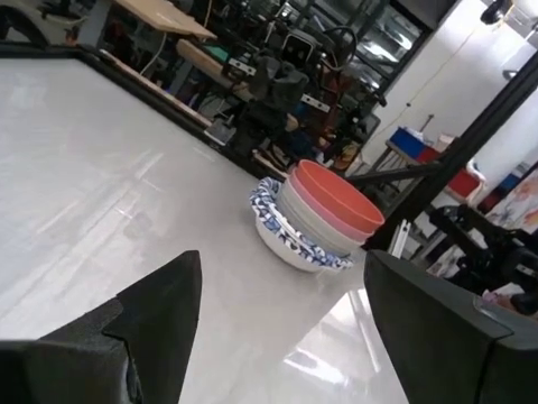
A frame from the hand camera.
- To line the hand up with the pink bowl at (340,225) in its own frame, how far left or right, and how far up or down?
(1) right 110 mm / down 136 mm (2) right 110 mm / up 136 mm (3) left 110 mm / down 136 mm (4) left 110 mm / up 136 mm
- 1
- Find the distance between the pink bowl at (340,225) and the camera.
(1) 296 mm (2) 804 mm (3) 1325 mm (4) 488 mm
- 4
